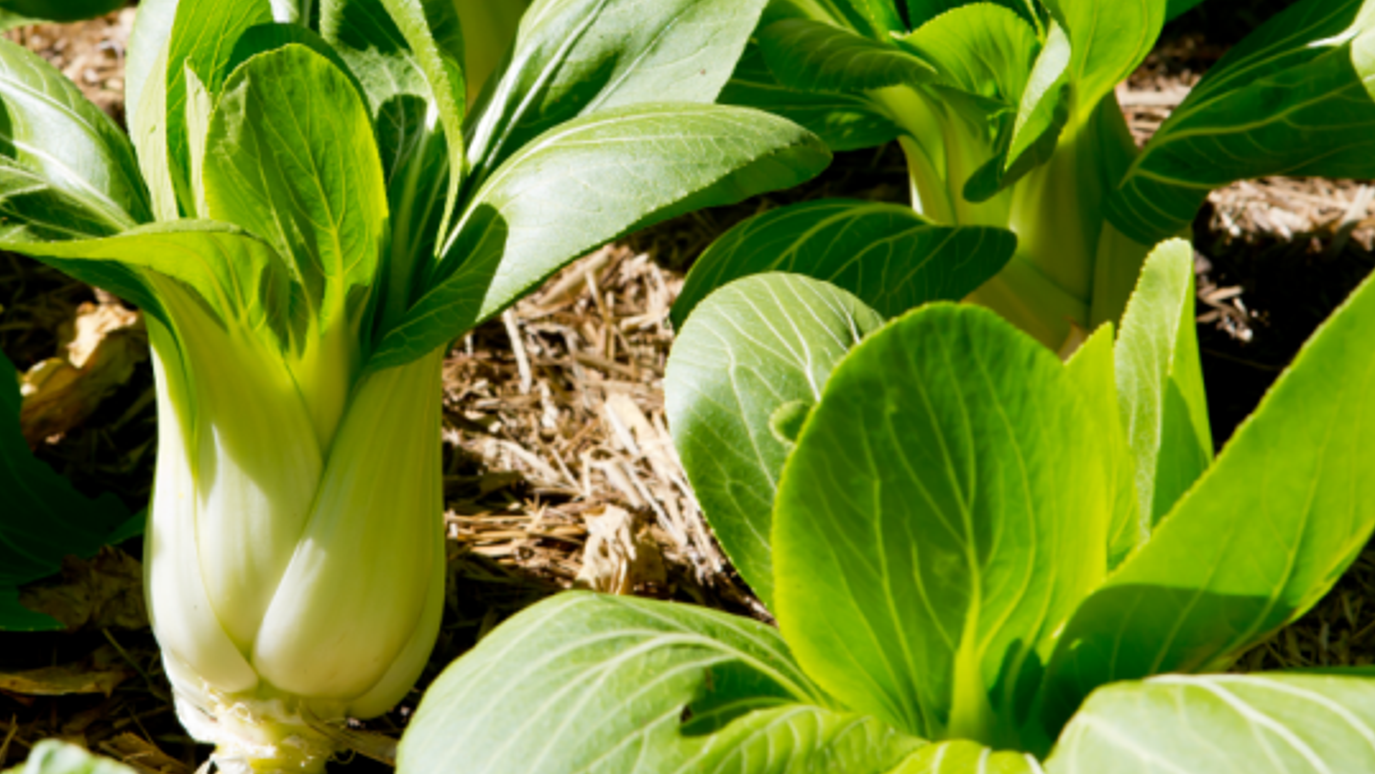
Looking through the camera, the green leaf at (624,736) is about 498 millimeters away.
Looking through the camera, the leafy vegetable at (333,246) is about 592 millimeters away.
Looking through the camera, the white leaf stalk at (284,555) is about 606 millimeters away.
The real-world distance between the leafy vegetable at (333,246) and the green leaf at (624,736) is approximately 139 millimeters.
